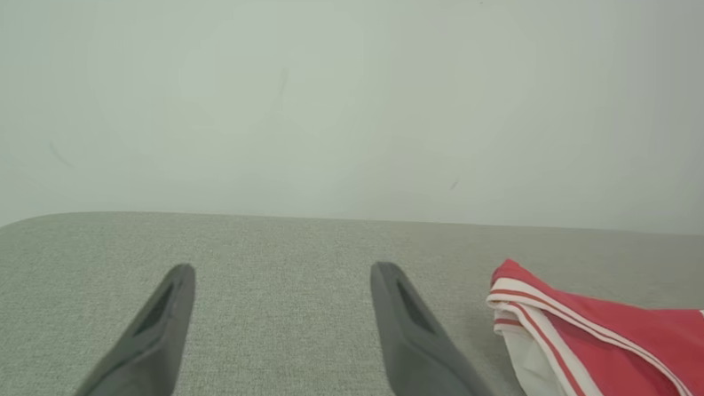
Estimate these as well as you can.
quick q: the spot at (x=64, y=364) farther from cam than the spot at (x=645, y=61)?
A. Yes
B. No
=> B
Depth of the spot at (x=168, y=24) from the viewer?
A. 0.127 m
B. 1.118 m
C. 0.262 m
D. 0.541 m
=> D
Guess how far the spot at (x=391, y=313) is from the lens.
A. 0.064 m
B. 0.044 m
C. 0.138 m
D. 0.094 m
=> D
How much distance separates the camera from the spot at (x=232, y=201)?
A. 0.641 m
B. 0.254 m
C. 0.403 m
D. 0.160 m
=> A
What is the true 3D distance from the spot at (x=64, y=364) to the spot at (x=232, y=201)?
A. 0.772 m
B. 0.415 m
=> B
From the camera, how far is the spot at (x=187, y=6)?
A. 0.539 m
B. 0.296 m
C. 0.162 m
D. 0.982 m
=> A
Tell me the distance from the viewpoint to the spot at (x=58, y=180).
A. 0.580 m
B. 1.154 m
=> A
